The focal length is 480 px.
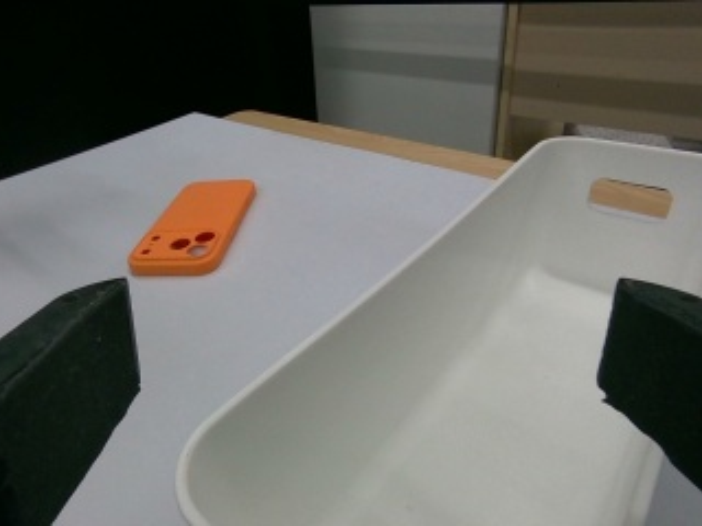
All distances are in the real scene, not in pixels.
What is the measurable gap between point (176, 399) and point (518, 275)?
0.22 meters

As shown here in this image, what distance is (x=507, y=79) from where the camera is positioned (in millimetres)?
1430

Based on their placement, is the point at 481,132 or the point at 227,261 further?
the point at 481,132

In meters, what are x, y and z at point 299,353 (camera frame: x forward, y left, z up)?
(0.150, 0.016, -0.029)

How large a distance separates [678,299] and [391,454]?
166 mm

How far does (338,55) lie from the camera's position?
66.19 inches

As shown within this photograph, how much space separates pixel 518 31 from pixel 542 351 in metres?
1.33

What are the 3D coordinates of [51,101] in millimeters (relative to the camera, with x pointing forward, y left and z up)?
(1071, 702, 378)

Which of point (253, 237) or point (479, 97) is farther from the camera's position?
point (479, 97)

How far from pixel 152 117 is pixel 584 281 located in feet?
4.19

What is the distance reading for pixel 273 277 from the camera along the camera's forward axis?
0.35 m

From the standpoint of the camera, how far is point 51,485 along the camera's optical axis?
0.06m

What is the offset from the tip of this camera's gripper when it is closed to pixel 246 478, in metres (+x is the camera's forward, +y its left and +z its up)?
(0.033, 0.035, -0.061)

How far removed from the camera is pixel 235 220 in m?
0.41

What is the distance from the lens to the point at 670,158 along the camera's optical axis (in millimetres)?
253

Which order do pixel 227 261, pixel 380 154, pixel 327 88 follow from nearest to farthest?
pixel 227 261
pixel 380 154
pixel 327 88

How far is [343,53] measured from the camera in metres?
1.67

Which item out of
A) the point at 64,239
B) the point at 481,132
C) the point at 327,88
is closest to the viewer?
the point at 64,239

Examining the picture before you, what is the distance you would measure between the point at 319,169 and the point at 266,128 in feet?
0.75

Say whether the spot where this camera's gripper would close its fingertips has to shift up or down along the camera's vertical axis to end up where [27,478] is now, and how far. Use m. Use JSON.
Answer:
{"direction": "down", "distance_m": 0.021}

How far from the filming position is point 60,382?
6.5cm

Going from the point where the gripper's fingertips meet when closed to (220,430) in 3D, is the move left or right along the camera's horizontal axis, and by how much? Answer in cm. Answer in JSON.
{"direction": "left", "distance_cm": 3.9}

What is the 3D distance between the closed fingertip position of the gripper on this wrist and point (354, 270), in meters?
0.24

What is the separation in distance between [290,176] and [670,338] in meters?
0.45

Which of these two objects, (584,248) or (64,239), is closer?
(584,248)

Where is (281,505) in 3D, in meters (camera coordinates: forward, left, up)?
(0.166, 0.025, -0.085)

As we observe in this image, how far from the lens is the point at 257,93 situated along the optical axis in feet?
5.11
